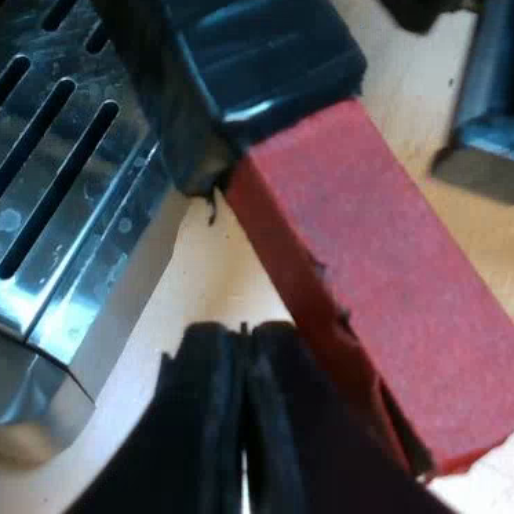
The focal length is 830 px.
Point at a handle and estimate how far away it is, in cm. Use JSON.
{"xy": [316, 163], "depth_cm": 10.8}
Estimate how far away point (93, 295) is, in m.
0.240
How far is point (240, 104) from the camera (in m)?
0.107
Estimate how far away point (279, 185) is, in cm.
10.6
